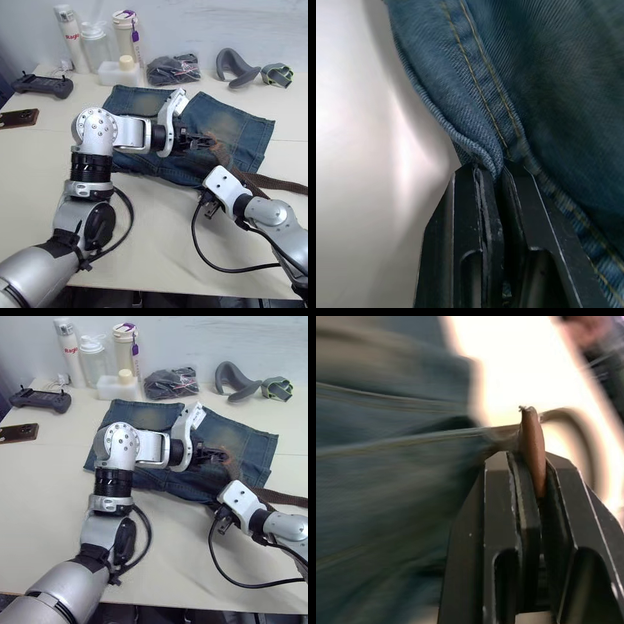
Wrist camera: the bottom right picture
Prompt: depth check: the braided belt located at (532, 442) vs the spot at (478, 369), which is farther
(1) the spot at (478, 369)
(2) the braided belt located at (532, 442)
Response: 1

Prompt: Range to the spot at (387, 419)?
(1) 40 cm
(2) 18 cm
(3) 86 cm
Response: 2

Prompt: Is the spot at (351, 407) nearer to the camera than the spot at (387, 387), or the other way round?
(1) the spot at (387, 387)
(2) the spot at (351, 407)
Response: 2

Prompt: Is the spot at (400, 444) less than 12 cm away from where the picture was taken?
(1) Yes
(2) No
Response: 2

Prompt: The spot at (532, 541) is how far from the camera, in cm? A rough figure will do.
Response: 6 cm

